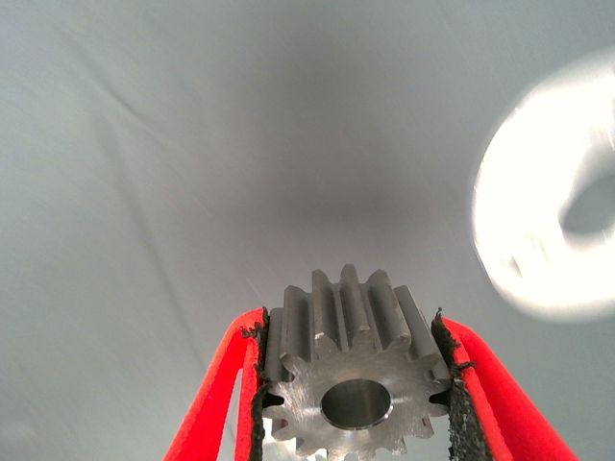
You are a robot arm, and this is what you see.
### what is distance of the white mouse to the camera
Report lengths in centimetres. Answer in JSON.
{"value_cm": null}

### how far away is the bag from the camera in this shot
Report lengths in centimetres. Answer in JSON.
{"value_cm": null}

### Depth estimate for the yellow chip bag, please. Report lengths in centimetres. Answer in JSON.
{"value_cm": null}

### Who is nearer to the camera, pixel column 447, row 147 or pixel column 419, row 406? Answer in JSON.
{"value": "pixel column 419, row 406"}

